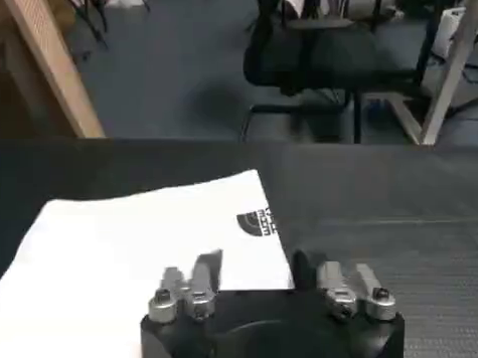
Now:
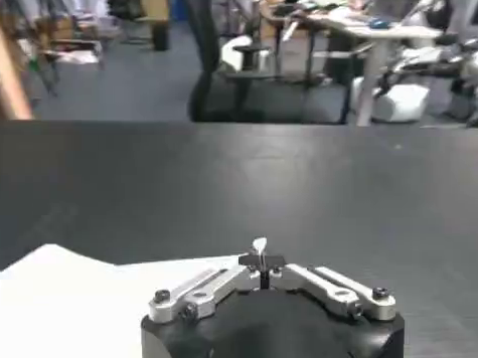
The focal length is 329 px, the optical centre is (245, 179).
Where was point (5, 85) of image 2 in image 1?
[47, 57]
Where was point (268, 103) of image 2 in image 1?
[337, 55]
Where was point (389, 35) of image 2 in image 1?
out of view
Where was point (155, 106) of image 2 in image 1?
[205, 54]
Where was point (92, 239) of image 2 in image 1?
out of view
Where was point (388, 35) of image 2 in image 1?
out of view
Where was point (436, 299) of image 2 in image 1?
out of view
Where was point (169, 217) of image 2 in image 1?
out of view
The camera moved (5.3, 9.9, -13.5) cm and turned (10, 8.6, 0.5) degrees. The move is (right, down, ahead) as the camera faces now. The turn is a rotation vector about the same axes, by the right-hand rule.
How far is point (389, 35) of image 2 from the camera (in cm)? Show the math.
Same point in image 1: out of view, so can't triangulate
Depth by eye: about 128.2 cm
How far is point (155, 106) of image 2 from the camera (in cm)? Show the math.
Same point in image 1: (205, 54)
Lens distortion: small
With the camera's turn undone = (205, 54) rotated by (-10, -8.6, -0.5) degrees = (156, 114)
Disparity in y = 114 - 106 = 8 px, too small to triangulate
Depth by eye: about 282.5 cm
